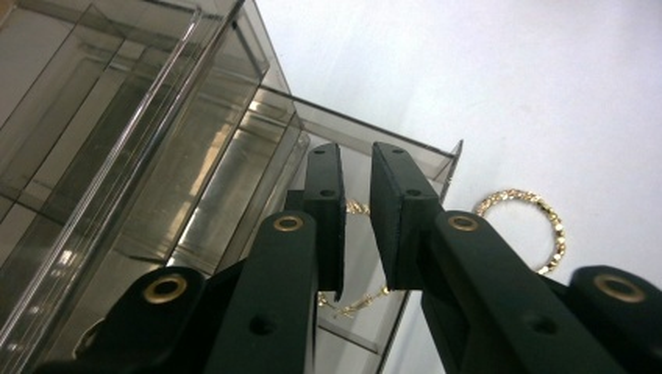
<question>Estimate the distance from the camera to pixel <537, 78>. A rough figure will do. Say it as you would aloud.</question>
<answer>eight inches</answer>
<question>Estimate how far pixel <373, 25> lies from pixel <455, 190> in the physical scene. A rough figure will do. Say it as you would aloud.</question>
<answer>five inches</answer>
<question>How far is pixel <633, 25> from me, looking through this camera? A rough figure will do. Say it as you would aloud.</question>
<answer>eight inches</answer>
<question>Tell me how far it is between pixel <250, 86> and pixel <537, 78>. A rough figure will do. Say it as you would aloud.</question>
<answer>six inches</answer>
<question>Could you work out the distance between pixel <633, 25> and pixel <633, 234>? A rough figure will do. Say it as you would aloud.</question>
<answer>five inches</answer>
<question>Out of pixel <633, 234> and pixel <373, 25>, which is closer in?</question>
<answer>pixel <633, 234></answer>
<question>Does pixel <250, 86> lie beyond 2.3 inches of the camera?</question>
<answer>yep</answer>
<question>Range to pixel <455, 190>? A rough figure will do. Say it as you would aloud.</question>
<answer>seven inches</answer>
